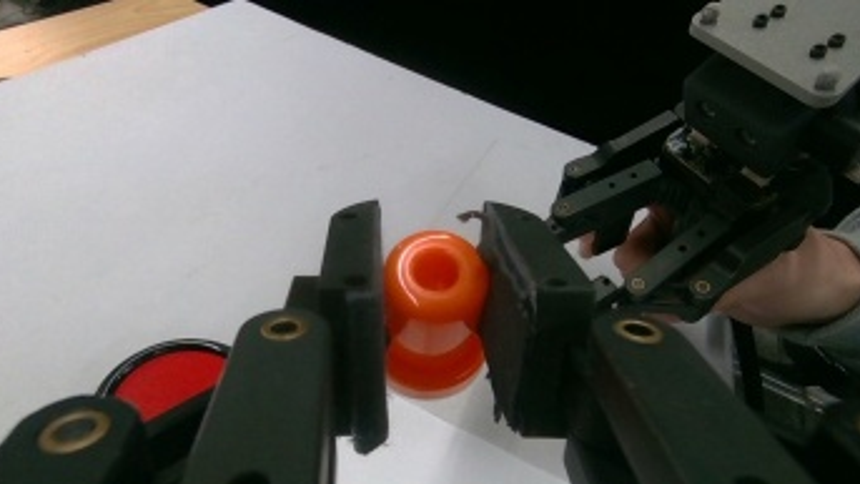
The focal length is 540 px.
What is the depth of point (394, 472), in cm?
22.6
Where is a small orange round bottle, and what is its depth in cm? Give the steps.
Location: (435, 274)
Edge pixels: (436, 231), (436, 397)
Apparent size = 397 - 231 = 166 px
Real size ≈ 3.2 cm
Depth = focal length * real size / apparent size = 540 * 3.2 / 166 = 10.4 cm
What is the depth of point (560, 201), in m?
0.227
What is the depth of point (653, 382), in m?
0.063
